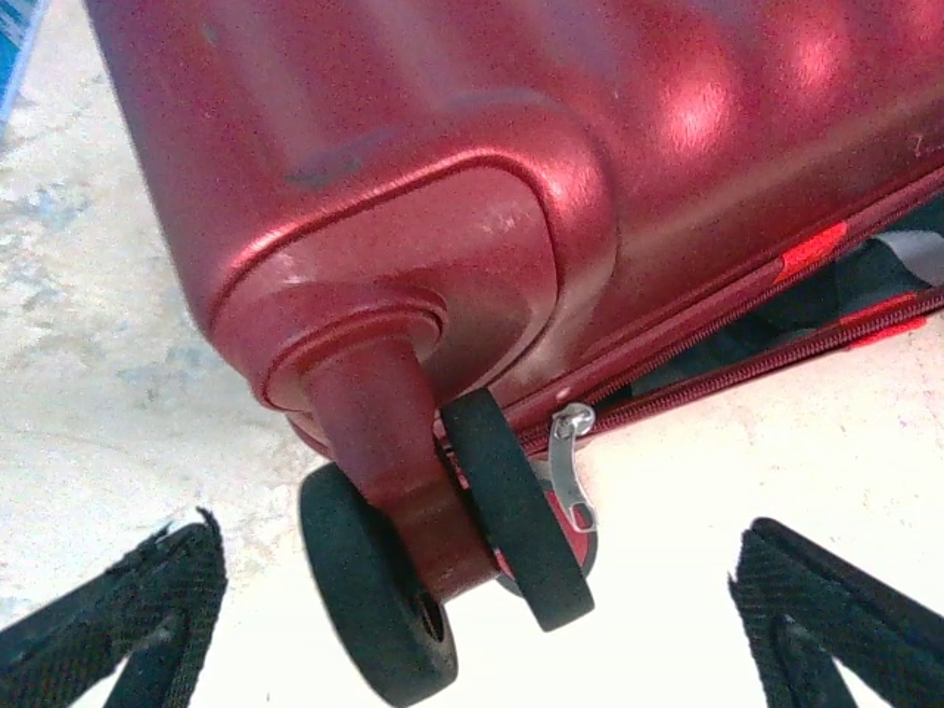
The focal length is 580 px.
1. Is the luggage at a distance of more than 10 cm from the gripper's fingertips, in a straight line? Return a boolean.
False
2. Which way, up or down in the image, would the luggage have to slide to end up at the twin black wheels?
Down.
